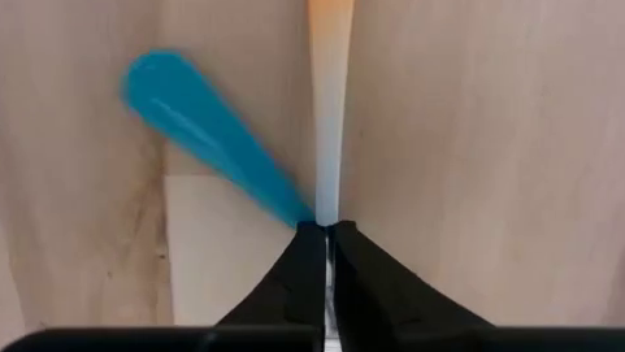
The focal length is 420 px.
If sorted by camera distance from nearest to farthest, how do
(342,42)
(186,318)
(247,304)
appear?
(247,304) → (342,42) → (186,318)

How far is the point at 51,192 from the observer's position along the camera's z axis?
0.107 metres

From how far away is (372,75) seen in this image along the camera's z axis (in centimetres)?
9.9

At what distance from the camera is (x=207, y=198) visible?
0.357 ft

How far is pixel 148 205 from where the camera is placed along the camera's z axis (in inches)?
4.29

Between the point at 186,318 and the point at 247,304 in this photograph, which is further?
the point at 186,318

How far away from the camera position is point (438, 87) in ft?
0.332

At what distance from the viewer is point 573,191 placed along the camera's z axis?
113 millimetres

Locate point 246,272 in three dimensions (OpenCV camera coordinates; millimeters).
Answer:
(-19, 27, 117)

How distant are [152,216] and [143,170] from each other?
1.3cm

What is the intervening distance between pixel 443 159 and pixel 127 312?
0.098m

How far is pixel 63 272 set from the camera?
11.5 centimetres

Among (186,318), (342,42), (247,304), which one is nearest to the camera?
(247,304)

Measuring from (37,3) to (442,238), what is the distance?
11.5 cm

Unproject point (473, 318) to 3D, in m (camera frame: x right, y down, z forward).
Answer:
(0.024, 0.021, 0.063)

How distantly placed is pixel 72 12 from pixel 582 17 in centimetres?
11.5

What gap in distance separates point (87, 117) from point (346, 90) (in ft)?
0.207

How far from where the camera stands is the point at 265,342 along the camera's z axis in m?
0.035

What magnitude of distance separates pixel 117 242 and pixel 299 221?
5.0 cm

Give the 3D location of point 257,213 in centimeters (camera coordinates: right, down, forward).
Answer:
(-1.4, 1.0, 11.1)

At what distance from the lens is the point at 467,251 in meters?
0.118

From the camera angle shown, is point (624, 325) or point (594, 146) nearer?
point (594, 146)

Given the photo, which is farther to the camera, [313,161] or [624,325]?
[624,325]
